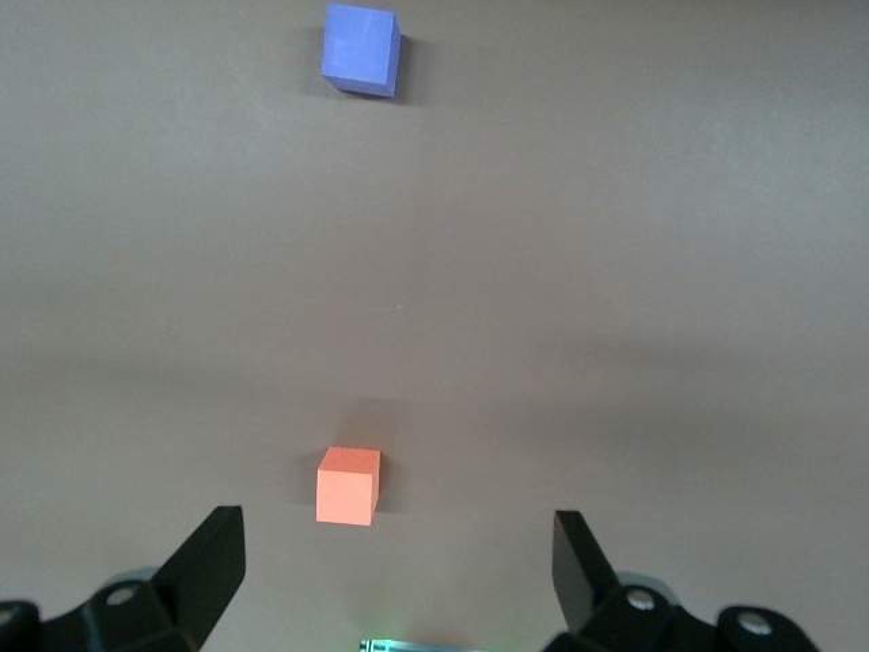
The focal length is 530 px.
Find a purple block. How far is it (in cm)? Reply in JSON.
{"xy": [361, 49], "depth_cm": 46.4}
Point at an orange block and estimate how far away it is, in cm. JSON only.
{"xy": [348, 485], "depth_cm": 57.1}
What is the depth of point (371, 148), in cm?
54.1
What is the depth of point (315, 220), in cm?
55.9
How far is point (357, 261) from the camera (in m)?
0.569
